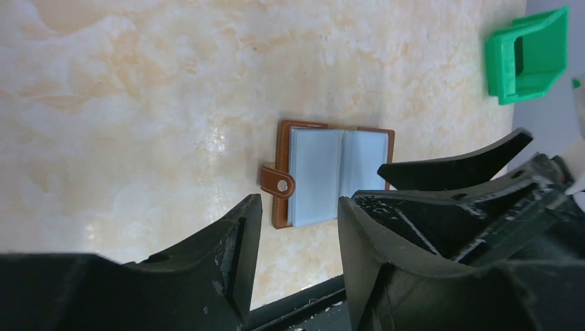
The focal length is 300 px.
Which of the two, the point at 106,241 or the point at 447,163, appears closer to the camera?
the point at 106,241

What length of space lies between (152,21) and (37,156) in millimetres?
112

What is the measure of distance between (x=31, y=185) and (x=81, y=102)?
0.057 metres

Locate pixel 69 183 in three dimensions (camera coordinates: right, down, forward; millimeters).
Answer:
(-143, 11, 185)

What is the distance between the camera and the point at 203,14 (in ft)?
0.731

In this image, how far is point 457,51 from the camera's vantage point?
18.29 inches

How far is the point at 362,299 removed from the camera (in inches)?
3.37

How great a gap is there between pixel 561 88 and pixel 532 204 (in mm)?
657

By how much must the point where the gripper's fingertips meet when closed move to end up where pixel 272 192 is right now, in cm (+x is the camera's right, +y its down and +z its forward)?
(-2.1, 0.3, 10.3)

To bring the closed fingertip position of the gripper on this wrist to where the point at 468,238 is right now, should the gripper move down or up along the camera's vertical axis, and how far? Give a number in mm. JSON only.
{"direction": "down", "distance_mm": 27}

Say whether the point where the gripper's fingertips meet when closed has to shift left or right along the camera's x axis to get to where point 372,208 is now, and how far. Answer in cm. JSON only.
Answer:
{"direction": "right", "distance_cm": 5.7}

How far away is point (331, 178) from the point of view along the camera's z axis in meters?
0.310

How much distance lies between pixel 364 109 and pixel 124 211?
262 mm

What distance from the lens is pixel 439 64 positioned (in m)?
0.437

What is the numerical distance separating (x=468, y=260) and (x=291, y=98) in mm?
192

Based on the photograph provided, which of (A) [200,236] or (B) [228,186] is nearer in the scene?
(A) [200,236]

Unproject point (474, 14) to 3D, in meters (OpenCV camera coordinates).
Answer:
(0.290, -0.248, 0.484)

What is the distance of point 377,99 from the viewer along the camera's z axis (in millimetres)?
359

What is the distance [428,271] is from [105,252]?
216 mm

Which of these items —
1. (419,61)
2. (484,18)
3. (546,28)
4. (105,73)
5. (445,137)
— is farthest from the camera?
(546,28)

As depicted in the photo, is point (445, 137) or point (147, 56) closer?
point (147, 56)

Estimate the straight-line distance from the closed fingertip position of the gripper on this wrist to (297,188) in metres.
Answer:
0.136

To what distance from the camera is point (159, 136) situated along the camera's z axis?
0.214m

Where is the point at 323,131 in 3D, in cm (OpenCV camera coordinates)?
(2.6, -3.4, 29.6)

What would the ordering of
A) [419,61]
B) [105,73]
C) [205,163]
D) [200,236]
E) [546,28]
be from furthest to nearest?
1. [546,28]
2. [419,61]
3. [205,163]
4. [105,73]
5. [200,236]

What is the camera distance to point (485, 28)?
516mm

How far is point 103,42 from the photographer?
18.7cm
